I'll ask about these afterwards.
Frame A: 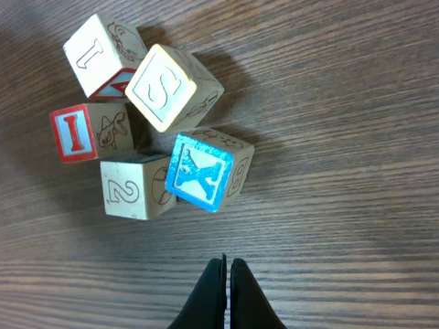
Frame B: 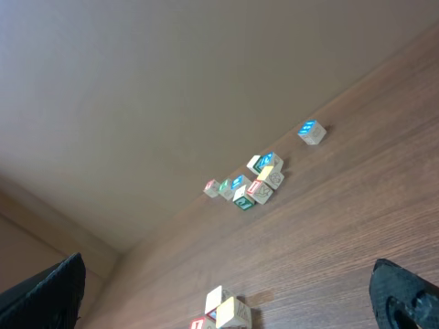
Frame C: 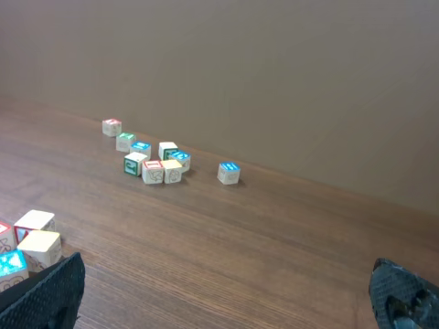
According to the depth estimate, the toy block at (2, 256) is 28.5 cm from the camera.
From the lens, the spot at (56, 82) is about 74.2 cm away.
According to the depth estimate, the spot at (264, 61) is 56.2 cm from the camera.
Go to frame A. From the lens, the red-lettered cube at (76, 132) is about 16.2 cm away.
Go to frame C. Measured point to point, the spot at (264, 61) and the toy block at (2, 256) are 49.3 cm apart.
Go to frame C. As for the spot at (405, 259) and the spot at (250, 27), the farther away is the spot at (250, 27).
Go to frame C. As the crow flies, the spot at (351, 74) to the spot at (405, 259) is 31.8 cm.
